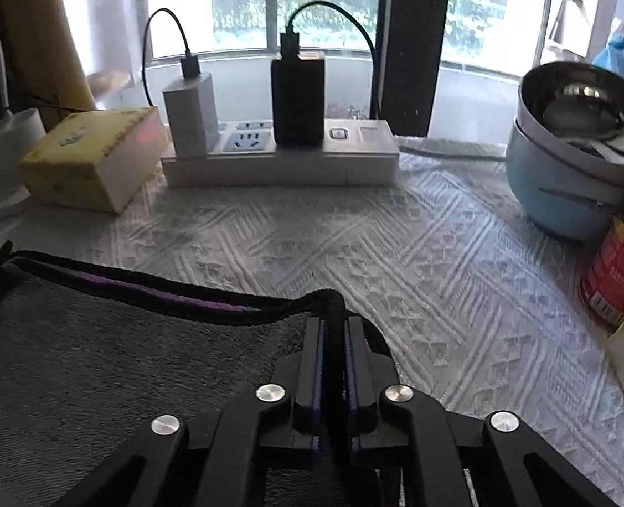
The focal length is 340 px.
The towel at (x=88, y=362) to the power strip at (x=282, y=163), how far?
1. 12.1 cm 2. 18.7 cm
2
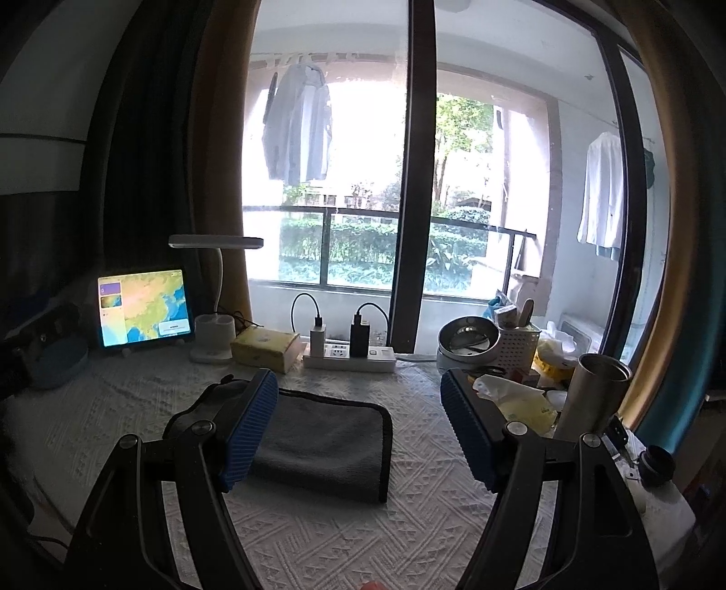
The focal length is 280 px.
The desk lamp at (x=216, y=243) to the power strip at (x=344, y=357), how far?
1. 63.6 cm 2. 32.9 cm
2
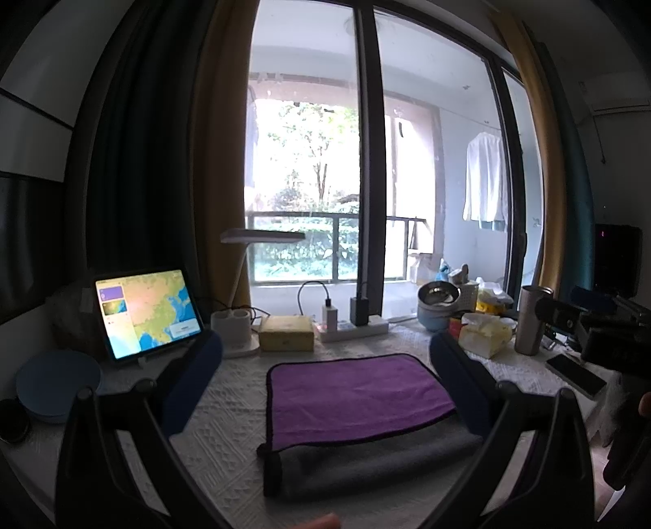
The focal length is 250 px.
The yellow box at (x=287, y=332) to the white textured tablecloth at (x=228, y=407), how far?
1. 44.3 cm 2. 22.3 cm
2
